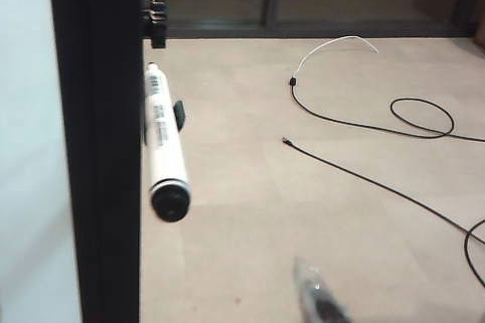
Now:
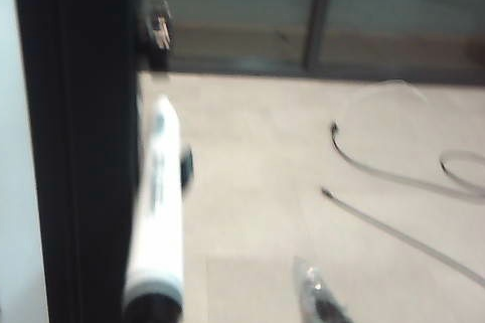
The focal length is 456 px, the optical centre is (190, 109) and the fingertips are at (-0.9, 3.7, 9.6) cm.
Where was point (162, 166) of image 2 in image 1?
[162, 114]
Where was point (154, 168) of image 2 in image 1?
[156, 116]
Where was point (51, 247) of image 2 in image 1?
[77, 182]
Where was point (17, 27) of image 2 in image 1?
[51, 15]
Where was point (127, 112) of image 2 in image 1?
[137, 78]
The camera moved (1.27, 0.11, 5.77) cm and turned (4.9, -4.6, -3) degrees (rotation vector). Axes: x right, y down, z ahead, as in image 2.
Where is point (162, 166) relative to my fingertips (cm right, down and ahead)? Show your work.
In image 1: (162, 114)
Lens distortion: small
Without the rotation = (162, 114) rotated by (-4.9, 4.6, 3) degrees = (197, 153)
Parallax in x = 197 - 162 = 35 px
Pixels from centre = 197 - 190 = 7 px
Depth = (focal length * move right - pixels from centre * move ahead) / parallax = (456 * 1.27 - 7 * 5.77) / 35 = (579.12 - 40.39) / 35 = 538.73 / 35 = 15.4 cm
Right of the camera = (x - centre x) * depth / focal length = (162 - 190) * 15.4 / 456 = -0.9 cm
Down from the camera = (y - centre y) * depth / focal length = (166 - 109) * 15.4 / 456 = 1.9 cm
From the fingertips = (right, down, depth) - fingertips = (-0.9, 1.9, 15.4) - (-0.9, 3.7, 9.6) = (0.0, -1.8, 5.8) cm
If I closed now, would that point be between the fingertips? no
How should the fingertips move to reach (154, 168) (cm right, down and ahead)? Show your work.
In image 1: (156, 116)
Lens distortion: small
Without the rotation = (156, 116) rotated by (-4.9, 4.6, 3) degrees = (191, 154)
Parallax in x = 191 - 154 = 37 px
Pixels from centre = 191 - 190 = 1 px
Depth = (focal length * move right - pixels from centre * move ahead) / parallax = (456 * 1.27 - 1 * 5.77) / 37 = (579.12 - 5.77) / 37 = 573.35 / 37 = 15.5 cm
Right of the camera = (x - centre x) * depth / focal length = (154 - 190) * 15.5 / 456 = -1.2 cm
Down from the camera = (y - centre y) * depth / focal length = (168 - 109) * 15.5 / 456 = 2.0 cm
From the fingertips = (right, down, depth) - fingertips = (-1.2, 2.0, 15.5) - (-0.9, 3.7, 9.6) = (-0.3, -1.7, 5.9) cm
If I closed now, would that point be between the fingertips? no
